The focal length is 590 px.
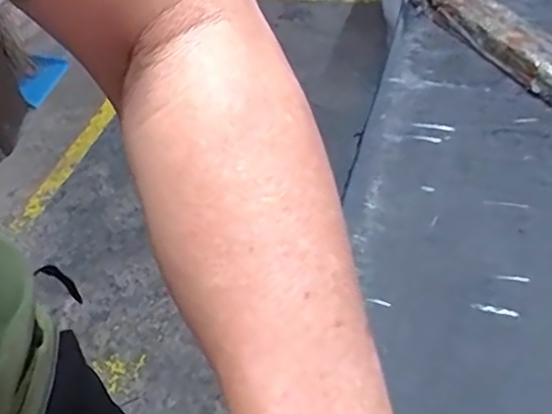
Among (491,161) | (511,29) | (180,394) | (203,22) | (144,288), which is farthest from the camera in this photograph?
(144,288)

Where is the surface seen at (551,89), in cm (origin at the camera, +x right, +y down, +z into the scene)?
(23.8, -10.1, 54.5)

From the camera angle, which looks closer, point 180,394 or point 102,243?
point 180,394

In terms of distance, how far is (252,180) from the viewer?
0.200 metres

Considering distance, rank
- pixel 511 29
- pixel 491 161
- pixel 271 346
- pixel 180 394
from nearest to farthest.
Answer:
pixel 271 346 → pixel 491 161 → pixel 511 29 → pixel 180 394

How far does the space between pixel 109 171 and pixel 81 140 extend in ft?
0.634

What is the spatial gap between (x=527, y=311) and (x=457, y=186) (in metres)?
0.121

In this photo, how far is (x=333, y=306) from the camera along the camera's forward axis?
199 millimetres

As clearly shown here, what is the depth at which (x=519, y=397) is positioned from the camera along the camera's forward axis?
1.180ft

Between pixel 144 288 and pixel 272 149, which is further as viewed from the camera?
pixel 144 288

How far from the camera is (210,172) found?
201 mm

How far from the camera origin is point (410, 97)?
0.584 meters

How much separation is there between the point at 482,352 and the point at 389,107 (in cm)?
25.4

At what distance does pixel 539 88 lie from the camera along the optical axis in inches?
21.78

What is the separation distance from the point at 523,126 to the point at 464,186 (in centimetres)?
9.9

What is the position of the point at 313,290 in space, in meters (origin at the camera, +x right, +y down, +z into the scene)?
(0.012, 0.028, 0.197)

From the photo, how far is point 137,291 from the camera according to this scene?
1.542 m

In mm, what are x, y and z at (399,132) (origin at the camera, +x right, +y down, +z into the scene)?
(108, -65, 538)

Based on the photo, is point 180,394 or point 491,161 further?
point 180,394

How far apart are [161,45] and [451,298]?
28.4cm

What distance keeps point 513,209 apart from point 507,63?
0.181 m

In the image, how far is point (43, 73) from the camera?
240.7cm

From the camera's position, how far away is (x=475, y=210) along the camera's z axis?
18.43 inches
